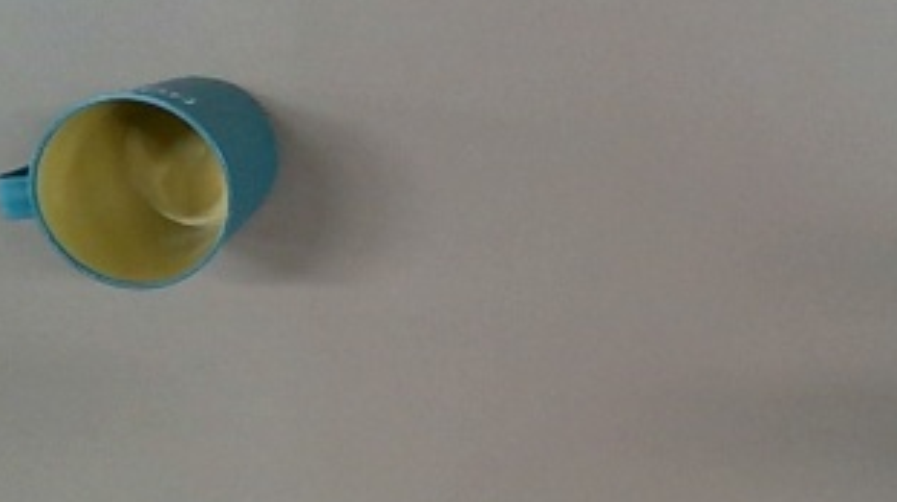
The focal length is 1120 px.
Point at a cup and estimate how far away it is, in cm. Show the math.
Pixel: (145, 174)
Endpoints: (65, 255), (234, 86)
Apparent span = sqrt((234 - 65)**2 + (255 - 86)**2) = 239 px
Real span ~ 10.9 cm
Distance from the camera = focal length * real span / apparent span = 1120 * 10.9 / 239 = 51.1 cm
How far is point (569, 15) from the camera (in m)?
0.531
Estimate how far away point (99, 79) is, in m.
0.540
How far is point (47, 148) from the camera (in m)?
0.455
